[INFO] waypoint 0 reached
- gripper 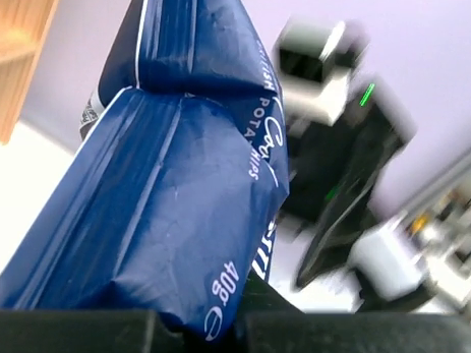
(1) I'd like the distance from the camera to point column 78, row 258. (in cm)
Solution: 6.9 cm.
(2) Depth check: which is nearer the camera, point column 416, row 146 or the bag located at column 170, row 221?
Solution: The bag located at column 170, row 221.
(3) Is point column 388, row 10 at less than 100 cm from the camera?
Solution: Yes.
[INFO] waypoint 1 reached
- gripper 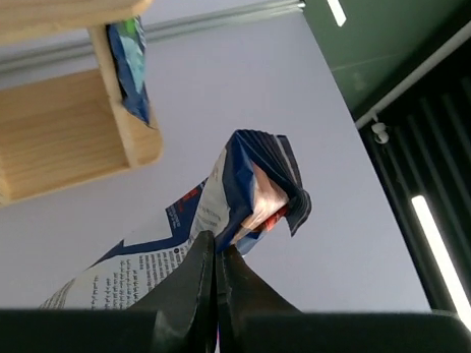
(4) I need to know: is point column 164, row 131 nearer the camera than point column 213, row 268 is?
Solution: No.
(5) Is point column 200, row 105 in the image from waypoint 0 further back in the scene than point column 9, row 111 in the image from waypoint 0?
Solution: No.
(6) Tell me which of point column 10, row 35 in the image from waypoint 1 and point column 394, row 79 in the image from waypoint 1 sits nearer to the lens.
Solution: Point column 10, row 35 in the image from waypoint 1.
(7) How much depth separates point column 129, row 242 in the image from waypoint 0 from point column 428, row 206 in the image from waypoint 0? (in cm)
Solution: 67.8 cm.
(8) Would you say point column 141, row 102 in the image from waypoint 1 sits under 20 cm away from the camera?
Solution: No.
